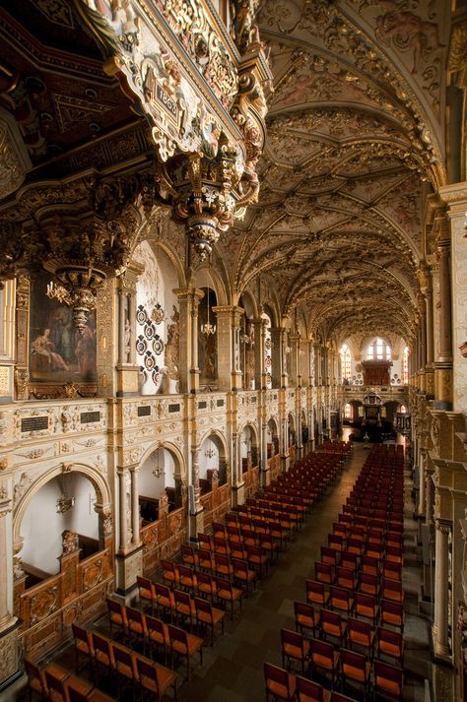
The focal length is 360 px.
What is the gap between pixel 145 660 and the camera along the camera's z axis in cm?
618

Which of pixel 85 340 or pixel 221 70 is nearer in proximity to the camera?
pixel 221 70

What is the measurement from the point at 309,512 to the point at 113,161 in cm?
1622

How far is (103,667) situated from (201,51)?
32.3 ft

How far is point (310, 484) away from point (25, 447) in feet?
44.4

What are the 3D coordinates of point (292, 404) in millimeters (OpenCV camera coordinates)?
(3962, 3596, 24156)

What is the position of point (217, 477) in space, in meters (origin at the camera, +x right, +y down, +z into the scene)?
(-0.66, 5.14, 14.57)

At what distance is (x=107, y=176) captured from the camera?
11.4 ft

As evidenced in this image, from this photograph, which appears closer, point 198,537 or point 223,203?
point 223,203

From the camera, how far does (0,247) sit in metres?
4.13

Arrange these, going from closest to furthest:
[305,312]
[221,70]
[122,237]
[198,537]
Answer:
1. [221,70]
2. [122,237]
3. [198,537]
4. [305,312]

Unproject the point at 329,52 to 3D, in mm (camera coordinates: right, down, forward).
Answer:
(1662, -5164, 6184)

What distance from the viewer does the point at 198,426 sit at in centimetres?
1272

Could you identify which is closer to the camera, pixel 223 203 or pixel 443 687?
pixel 223 203

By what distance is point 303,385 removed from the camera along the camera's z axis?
27.7 m

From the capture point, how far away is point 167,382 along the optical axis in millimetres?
12914

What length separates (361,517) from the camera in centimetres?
1348

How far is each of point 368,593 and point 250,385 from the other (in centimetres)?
1148

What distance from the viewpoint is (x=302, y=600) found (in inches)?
370

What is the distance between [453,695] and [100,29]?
29.4 feet

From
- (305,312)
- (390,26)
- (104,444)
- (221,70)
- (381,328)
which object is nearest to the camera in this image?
(221,70)

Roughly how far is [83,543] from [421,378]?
1256 centimetres

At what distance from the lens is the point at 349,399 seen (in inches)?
1660
